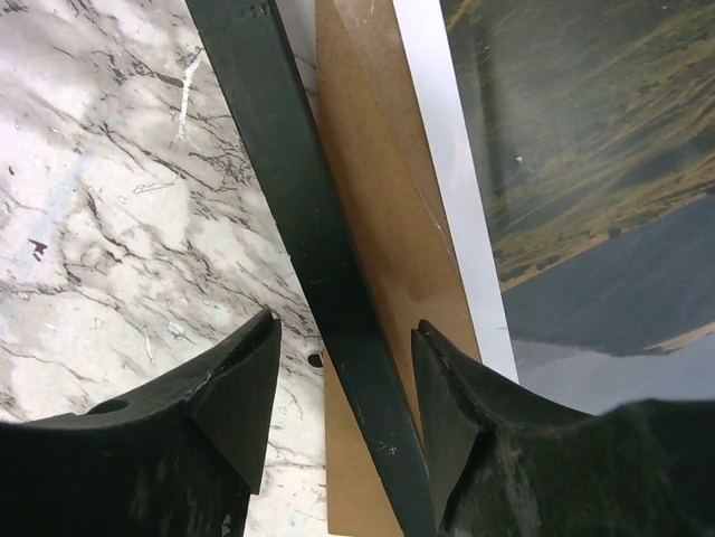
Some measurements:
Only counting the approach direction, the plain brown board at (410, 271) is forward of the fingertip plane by 1.9 centimeters.
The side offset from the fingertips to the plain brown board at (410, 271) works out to 2.3 centimeters right.
